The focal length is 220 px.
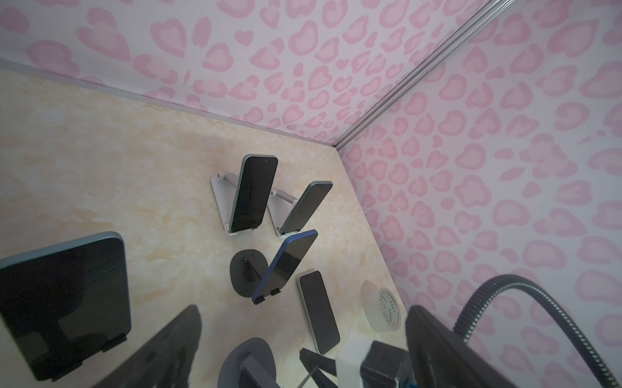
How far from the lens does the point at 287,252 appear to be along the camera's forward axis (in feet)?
1.04

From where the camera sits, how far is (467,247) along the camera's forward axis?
0.63 meters

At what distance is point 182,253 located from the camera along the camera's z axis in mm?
359

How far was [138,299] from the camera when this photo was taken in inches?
11.84

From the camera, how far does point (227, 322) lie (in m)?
0.36

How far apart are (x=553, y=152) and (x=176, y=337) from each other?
2.530 ft

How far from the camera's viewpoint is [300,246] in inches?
13.14

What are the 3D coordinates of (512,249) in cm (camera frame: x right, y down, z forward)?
(54.2, 13.6, 56.3)

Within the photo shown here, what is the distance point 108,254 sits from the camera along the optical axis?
18.2 centimetres

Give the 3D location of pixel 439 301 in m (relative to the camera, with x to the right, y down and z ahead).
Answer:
(0.431, 0.327, 0.693)

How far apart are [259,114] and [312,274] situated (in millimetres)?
436

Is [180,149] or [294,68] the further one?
[294,68]

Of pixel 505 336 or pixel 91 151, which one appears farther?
pixel 505 336

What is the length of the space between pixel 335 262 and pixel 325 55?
49.7 cm

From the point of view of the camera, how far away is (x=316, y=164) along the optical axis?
74.1 cm

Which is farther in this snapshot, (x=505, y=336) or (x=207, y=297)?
(x=505, y=336)

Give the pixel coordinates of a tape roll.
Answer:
(387, 308)

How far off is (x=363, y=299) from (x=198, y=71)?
0.66 m
